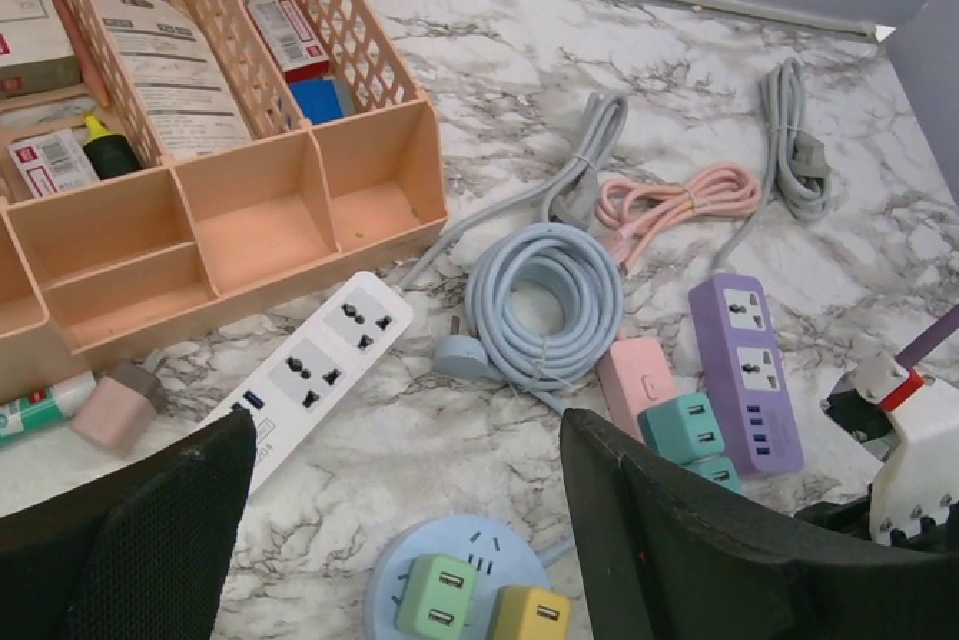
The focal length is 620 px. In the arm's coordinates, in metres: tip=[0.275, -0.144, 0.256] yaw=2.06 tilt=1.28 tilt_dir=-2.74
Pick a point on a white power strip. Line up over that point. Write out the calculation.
White power strip: at (308, 374)
Spot straight below the gripper: (305, 527)
Offset right in the picture ~ -0.008 m
Offset up in the picture ~ 0.085 m
Picture right, in the arm's axes = (cos(yaw), sin(yaw)) = (cos(2.06), sin(2.06)) = (-0.470, 0.883)
Picture up, in the arm's axes = (-sin(yaw), cos(yaw)) = (-0.883, -0.470)
Move = offset right * picture right + offset up * picture up = -0.008 * (-0.470, 0.883) + 0.085 * (-0.883, -0.470) = (-0.071, -0.047) m
Goal = tip + move = (0.275, -0.144) + (-0.071, -0.047) = (0.204, -0.191) m
Length of the move = sqrt((-0.071)**2 + (-0.047)**2) = 0.085 m
Lined up to begin with (within 0.02 m)? 0.085 >= 0.02, so no
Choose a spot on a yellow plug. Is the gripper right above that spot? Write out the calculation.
Yellow plug: at (527, 634)
Spot straight below the gripper: (305, 527)
Offset right in the picture ~ 0.107 m
Offset up in the picture ~ -0.056 m
Picture right, in the arm's axes = (cos(yaw), sin(yaw)) = (cos(2.06), sin(2.06)) = (-0.470, 0.883)
Picture up, in the arm's axes = (-sin(yaw), cos(yaw)) = (-0.883, -0.470)
Move = offset right * picture right + offset up * picture up = 0.107 * (-0.470, 0.883) + (-0.056) * (-0.883, -0.470) = (-0.001, 0.121) m
Goal = tip + move = (0.275, -0.144) + (-0.001, 0.121) = (0.274, -0.023) m
Length of the move = sqrt((-0.001)**2 + 0.121**2) = 0.121 m
Lined up (within 0.02 m)? 0.121 >= 0.02, so no
